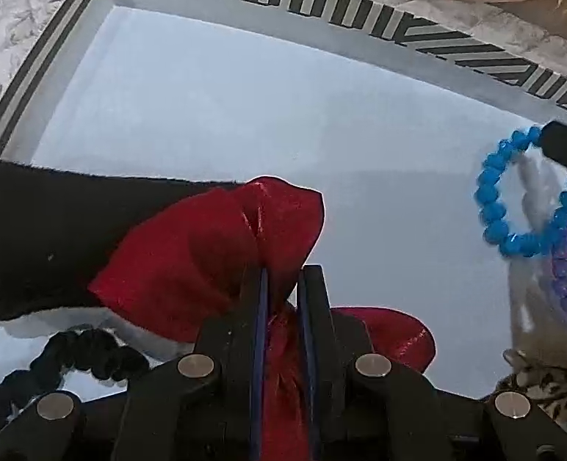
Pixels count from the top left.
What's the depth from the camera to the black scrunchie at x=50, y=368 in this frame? 135 mm.
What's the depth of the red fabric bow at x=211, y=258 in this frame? 121 mm.
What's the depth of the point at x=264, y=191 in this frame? 124 mm.
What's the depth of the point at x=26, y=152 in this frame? 160 mm.
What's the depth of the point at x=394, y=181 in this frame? 193 mm.
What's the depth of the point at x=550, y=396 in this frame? 145 mm.
